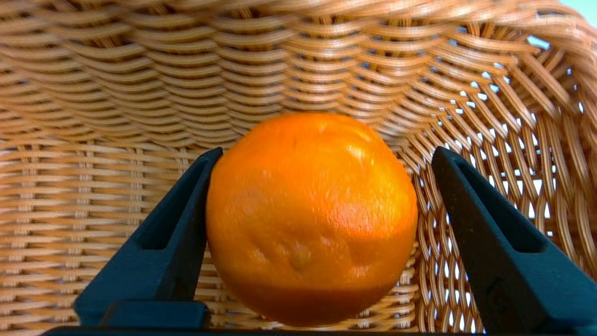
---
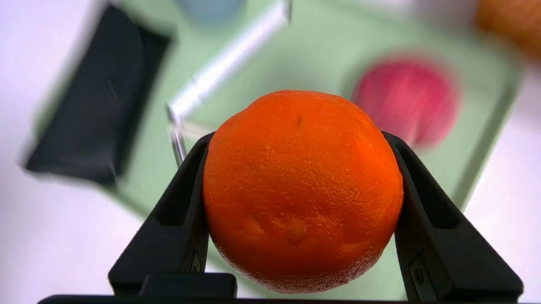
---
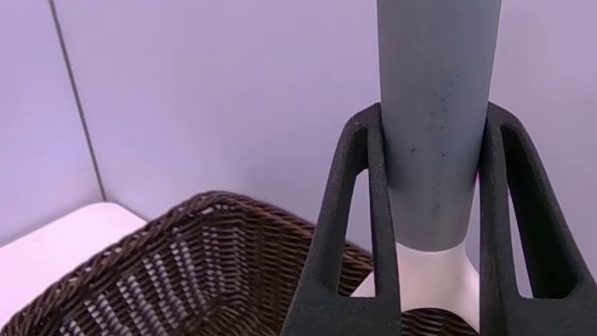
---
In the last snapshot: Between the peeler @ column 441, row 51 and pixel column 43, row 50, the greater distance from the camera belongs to pixel column 43, row 50.
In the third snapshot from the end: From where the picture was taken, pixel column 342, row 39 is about 0.096m away.
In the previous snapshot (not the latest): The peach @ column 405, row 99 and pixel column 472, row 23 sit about 0.142m from each other.
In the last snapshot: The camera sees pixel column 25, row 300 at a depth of 0.570m.
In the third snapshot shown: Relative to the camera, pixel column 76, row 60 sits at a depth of 0.632m.
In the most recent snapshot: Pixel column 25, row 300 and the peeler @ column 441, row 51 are 0.566m apart.
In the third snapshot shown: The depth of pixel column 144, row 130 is 0.600m.
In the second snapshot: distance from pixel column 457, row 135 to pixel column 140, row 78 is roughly 0.285m
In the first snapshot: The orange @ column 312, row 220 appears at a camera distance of 0.084m.
